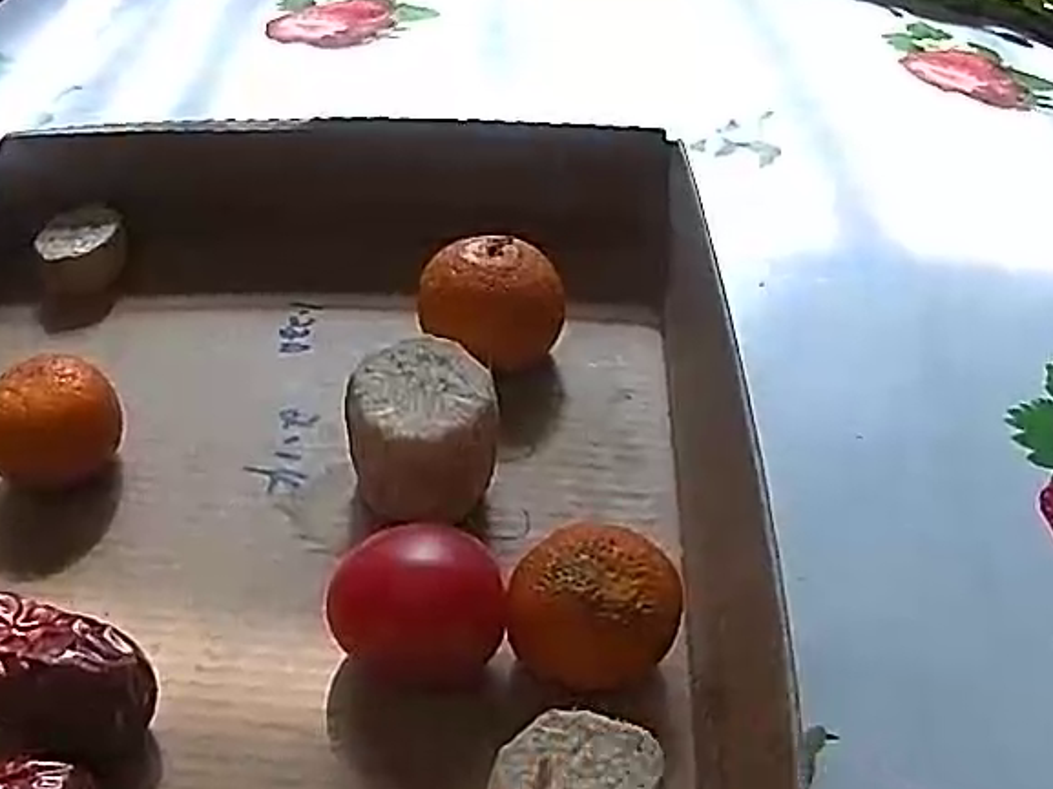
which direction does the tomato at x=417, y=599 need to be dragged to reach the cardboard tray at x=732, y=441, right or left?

right

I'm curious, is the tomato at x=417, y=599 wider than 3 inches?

no

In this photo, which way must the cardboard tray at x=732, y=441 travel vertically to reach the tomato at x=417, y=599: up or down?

down

